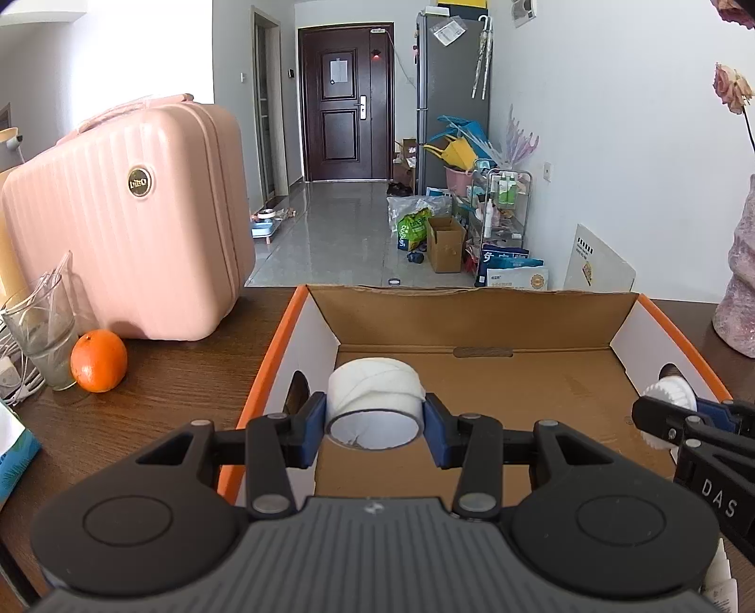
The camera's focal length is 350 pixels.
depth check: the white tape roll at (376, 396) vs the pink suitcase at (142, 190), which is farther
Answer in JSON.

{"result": "pink suitcase"}

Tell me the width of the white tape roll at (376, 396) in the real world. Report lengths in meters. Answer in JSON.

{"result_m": 0.038}

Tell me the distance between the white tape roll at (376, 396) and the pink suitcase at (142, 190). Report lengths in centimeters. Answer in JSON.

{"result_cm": 25.5}

